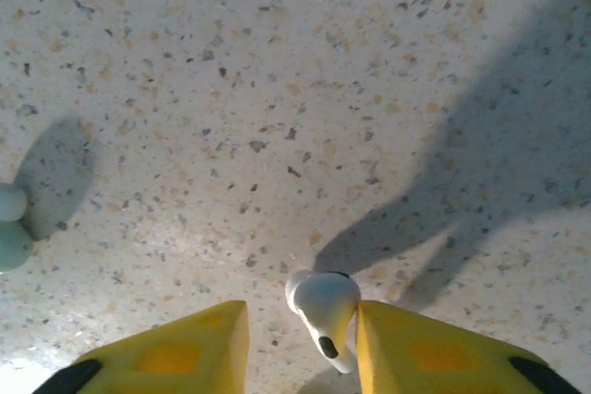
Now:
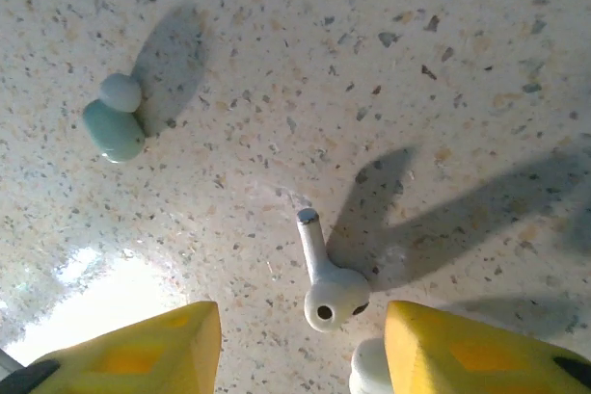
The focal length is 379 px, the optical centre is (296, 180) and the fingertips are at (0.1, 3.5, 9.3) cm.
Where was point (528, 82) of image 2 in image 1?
[369, 176]
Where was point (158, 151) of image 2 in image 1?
[49, 254]
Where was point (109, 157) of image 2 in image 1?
out of view
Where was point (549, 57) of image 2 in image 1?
[380, 157]
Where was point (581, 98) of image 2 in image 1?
[407, 187]
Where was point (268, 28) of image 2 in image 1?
[152, 138]
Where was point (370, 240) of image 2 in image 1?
[266, 316]
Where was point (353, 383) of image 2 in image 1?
out of view
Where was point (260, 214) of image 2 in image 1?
[162, 304]
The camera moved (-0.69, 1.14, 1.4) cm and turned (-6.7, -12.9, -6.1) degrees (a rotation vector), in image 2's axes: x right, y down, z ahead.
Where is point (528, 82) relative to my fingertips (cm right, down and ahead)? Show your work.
Match in image 1: (369, 176)
Lens distortion: small
Without the rotation = (369, 176) rotated by (6.7, 12.9, 6.1) degrees = (467, 143)
Disparity in x = 467 − 528 = -61 px
Pixels from centre = 467 − 296 = 171 px
Depth = (focal length × move right − pixels from centre × move ahead) / disparity = (379 × (-0.69) − 171 × 1.4) / (-61) = (-261.51 − 239.4) / (-61) = -500.91 / (-61) = 8.2 cm
Right of the camera = (x − centre x) × depth / focal length = (528 − 296) × 8.2 / 379 = 5.0 cm
Down from the camera = (y − centre y) × depth / focal length = (82 − 180) × 8.2 / 379 = -2.1 cm
Offset = (right, down, depth) − fingertips = (5.0, -2.1, 8.2) − (0.1, 3.5, 9.3) = (4.9, -5.6, -1.1) cm
If I closed now, would that point be between the fingertips? no
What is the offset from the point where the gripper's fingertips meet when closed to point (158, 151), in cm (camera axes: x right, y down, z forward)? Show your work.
Match in image 1: (49, 254)
Lens distortion: small
Without the rotation = (49, 254) rotated by (6.7, 12.9, 6.1) degrees = (155, 184)
Disparity in y = 184 − 151 = 33 px
Pixels from centre = 184 − 180 = 4 px
Depth = (focal length × move down − pixels from centre × move ahead) / disparity = (379 × 1.14 − 4 × 1.4) / 33 = (432.06 − 5.6) / 33 = 426.46 / 33 = 12.9 cm
Right of the camera = (x − centre x) × depth / focal length = (158 − 296) × 12.9 / 379 = -4.7 cm
Down from the camera = (y − centre y) × depth / focal length = (151 − 180) × 12.9 / 379 = -1.0 cm
Offset = (right, down, depth) − fingertips = (-4.7, -1.0, 12.9) − (0.1, 3.5, 9.3) = (-4.8, -4.5, 3.6) cm
If I closed now, would that point be between the fingertips? no
